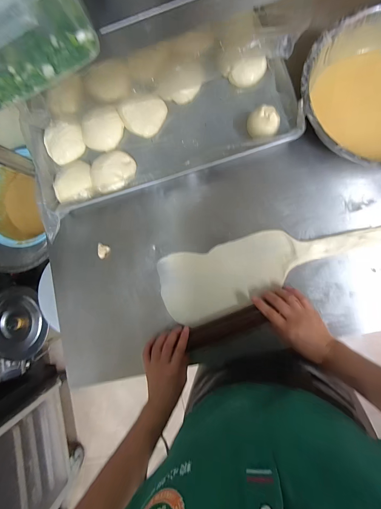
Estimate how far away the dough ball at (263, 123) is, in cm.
51.7
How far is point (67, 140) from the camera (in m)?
0.572
